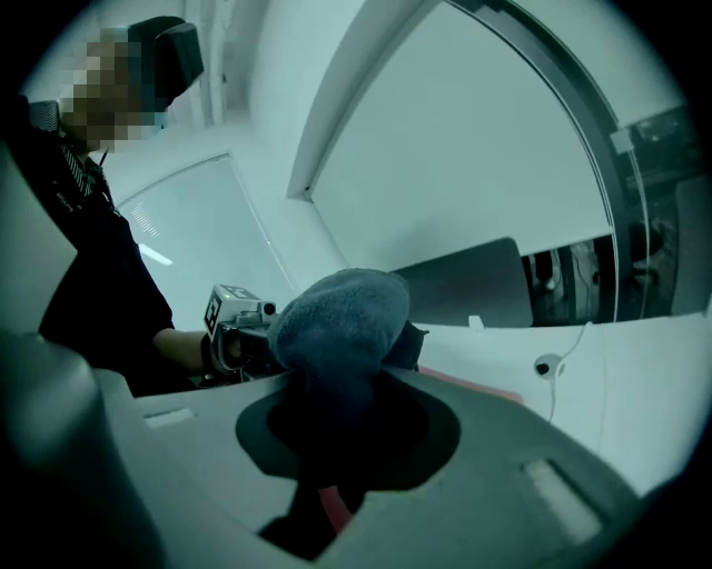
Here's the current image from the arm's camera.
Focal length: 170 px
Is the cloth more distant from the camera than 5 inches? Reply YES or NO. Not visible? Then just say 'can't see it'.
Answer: NO
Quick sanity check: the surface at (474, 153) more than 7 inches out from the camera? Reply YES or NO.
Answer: YES
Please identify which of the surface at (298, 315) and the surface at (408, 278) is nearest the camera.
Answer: The surface at (298, 315) is the nearer one.
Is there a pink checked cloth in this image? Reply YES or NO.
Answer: NO
